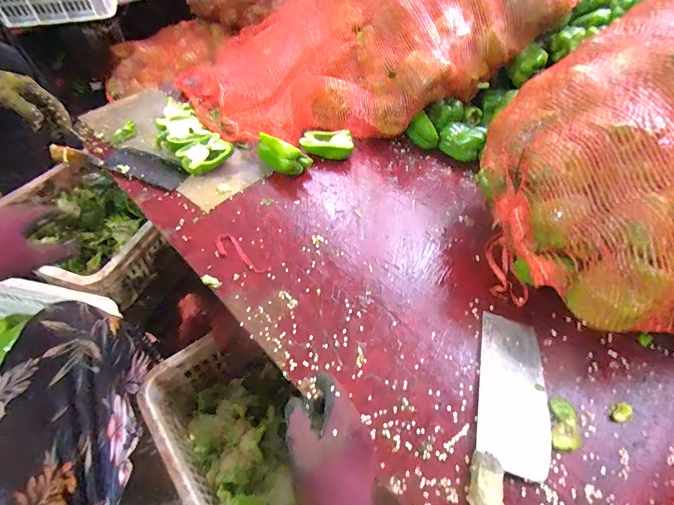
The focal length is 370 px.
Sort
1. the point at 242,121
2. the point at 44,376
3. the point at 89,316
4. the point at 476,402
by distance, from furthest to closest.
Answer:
the point at 242,121 > the point at 476,402 > the point at 89,316 > the point at 44,376

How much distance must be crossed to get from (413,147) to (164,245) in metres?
0.612

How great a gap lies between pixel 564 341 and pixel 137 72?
6.958ft

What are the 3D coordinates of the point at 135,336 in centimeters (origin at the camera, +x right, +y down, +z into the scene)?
(-27.8, 11.5, 51.0)

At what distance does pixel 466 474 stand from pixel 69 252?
0.910m

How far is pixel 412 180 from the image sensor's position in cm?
74.7

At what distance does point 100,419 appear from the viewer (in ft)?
1.313

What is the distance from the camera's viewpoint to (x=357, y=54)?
899mm

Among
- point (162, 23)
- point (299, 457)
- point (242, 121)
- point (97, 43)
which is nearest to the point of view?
point (299, 457)

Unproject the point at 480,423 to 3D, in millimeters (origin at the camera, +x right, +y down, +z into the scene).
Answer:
(178, 211, 457)

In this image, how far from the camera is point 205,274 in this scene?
1.881ft

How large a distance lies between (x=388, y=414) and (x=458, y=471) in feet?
0.321

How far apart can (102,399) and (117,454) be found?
81mm

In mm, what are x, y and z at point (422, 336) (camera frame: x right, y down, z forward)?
(121, 120, 525)

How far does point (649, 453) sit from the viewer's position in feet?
1.481

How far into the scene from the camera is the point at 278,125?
752 millimetres

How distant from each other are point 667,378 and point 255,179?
0.726 metres

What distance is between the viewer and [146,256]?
0.828m

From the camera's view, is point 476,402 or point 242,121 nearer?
point 476,402

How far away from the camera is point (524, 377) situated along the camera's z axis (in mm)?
499

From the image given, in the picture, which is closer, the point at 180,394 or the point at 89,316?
the point at 89,316

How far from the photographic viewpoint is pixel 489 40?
0.746 meters

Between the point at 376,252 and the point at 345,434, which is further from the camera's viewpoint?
the point at 376,252
